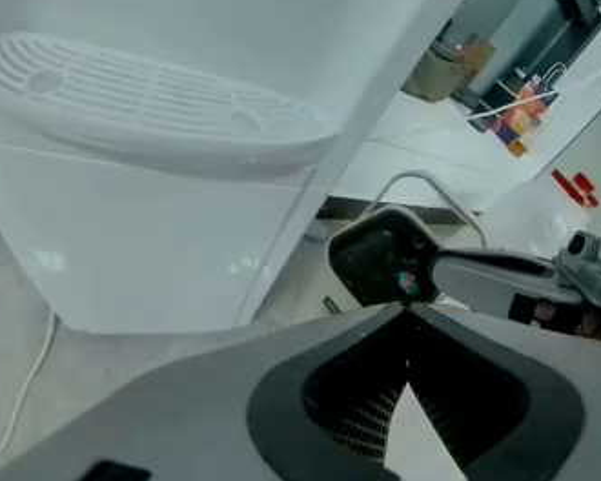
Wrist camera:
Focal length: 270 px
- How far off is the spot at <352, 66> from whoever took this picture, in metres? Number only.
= 0.156
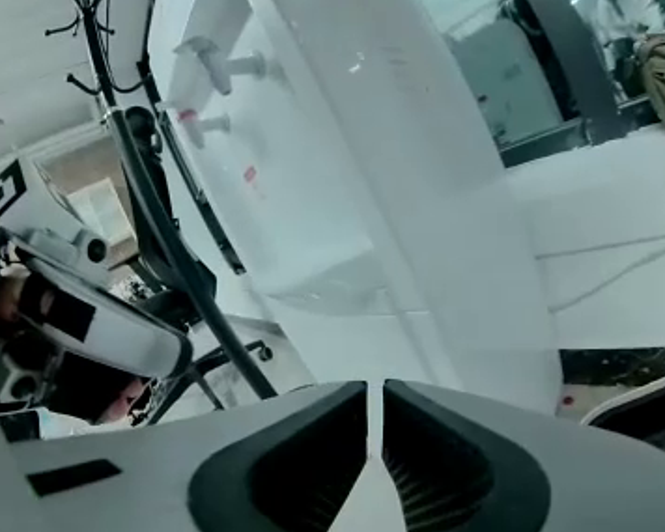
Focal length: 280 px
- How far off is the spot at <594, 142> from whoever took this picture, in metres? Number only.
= 0.383
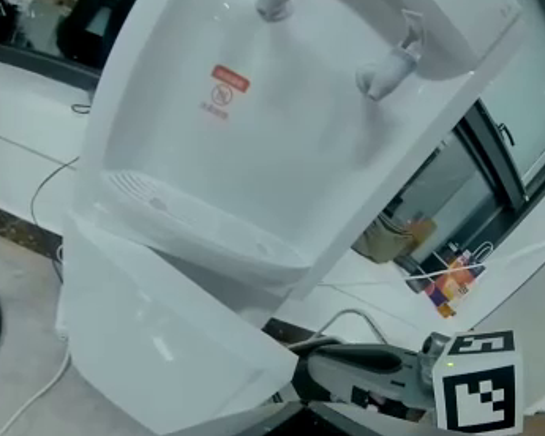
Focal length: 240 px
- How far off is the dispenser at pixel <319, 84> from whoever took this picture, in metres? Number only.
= 0.225
